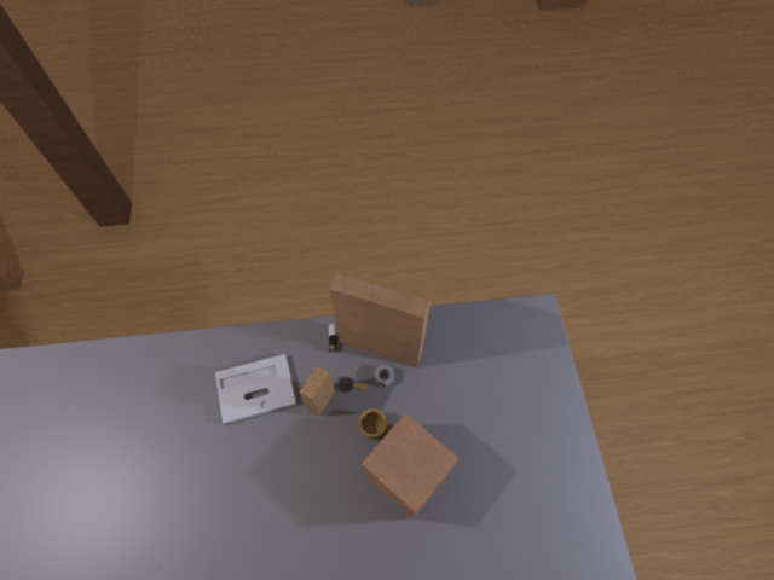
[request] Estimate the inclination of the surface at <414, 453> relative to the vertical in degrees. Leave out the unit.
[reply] 90
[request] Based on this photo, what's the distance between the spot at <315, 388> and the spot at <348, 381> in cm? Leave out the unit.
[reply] 12
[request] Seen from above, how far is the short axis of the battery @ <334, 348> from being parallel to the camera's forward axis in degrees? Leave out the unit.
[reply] 88
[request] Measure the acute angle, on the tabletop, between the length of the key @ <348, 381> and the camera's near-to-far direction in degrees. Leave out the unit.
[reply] 81
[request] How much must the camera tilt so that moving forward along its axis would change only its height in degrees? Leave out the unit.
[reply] 28
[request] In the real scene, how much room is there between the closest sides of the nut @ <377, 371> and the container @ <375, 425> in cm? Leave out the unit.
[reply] 5
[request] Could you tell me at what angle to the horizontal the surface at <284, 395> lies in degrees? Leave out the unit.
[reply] 0
